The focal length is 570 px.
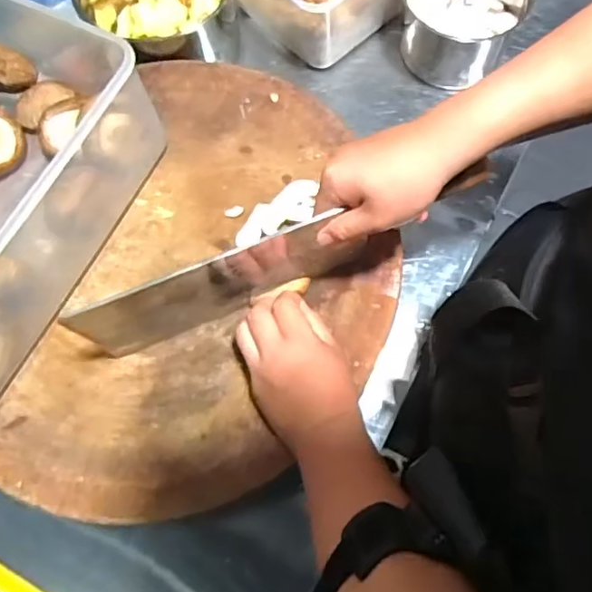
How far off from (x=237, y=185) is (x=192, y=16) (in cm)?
25.2

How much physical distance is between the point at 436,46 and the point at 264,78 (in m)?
0.232

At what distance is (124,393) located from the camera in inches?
21.19

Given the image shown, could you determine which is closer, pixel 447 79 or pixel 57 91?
pixel 57 91

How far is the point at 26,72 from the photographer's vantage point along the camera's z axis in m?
0.574

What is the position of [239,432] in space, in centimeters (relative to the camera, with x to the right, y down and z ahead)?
(-4.3, 11.1, 51.7)

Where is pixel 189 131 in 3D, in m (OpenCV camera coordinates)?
(-0.110, -0.175, 0.595)

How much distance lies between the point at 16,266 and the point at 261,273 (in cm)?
20.6

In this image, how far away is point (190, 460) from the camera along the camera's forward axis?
1.698 ft

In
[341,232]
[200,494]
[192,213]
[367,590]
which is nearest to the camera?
[367,590]

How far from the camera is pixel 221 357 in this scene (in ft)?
1.765

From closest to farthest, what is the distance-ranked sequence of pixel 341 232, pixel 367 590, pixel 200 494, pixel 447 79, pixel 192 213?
pixel 367 590 → pixel 341 232 → pixel 200 494 → pixel 192 213 → pixel 447 79

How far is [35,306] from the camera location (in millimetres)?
554

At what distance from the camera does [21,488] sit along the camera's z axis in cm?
52.4

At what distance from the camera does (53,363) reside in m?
0.550

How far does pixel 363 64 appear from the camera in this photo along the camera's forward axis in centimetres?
68.0

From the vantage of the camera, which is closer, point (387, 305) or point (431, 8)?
point (387, 305)

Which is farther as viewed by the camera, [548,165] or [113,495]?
[548,165]

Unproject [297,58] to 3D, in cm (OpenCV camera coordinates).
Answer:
(0.2, -30.6, 69.7)

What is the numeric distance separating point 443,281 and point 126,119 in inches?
14.29

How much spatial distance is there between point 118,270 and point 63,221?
0.065 m

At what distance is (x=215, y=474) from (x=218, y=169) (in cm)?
28.0

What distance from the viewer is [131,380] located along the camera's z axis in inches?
21.28
